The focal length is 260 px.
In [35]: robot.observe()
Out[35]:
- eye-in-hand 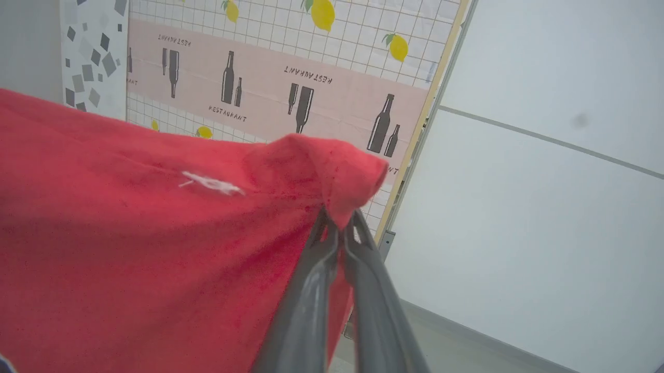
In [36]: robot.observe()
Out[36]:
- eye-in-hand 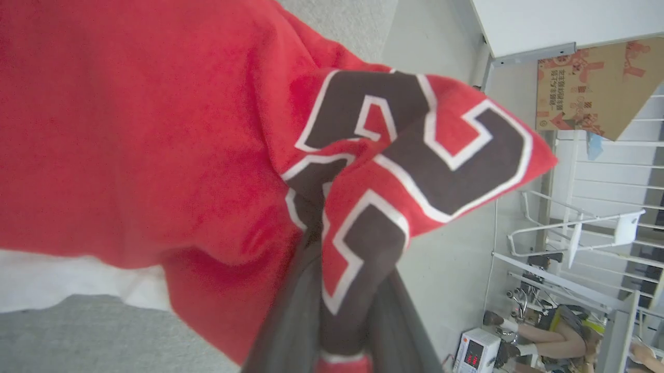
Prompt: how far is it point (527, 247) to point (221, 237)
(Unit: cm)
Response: In the real scene, point (527, 247) and point (221, 237) are separated by 303.1 cm, point to point.

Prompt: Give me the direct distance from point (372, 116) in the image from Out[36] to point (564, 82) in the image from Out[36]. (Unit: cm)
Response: Measured point to point, point (372, 116) in the image from Out[36] and point (564, 82) in the image from Out[36] are 273.1 cm apart.

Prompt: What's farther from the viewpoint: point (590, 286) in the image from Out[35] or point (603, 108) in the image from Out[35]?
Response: From the camera's viewpoint, the farther of point (590, 286) in the image from Out[35] and point (603, 108) in the image from Out[35] is point (590, 286) in the image from Out[35].

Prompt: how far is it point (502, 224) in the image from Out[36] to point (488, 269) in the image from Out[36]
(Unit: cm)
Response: Measured in 3D, the distance from point (502, 224) in the image from Out[36] to point (488, 269) in the image from Out[36] is 37.6 cm.

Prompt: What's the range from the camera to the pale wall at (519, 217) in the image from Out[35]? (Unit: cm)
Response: The distance between the lens and the pale wall at (519, 217) in the image from Out[35] is 88.4 cm.

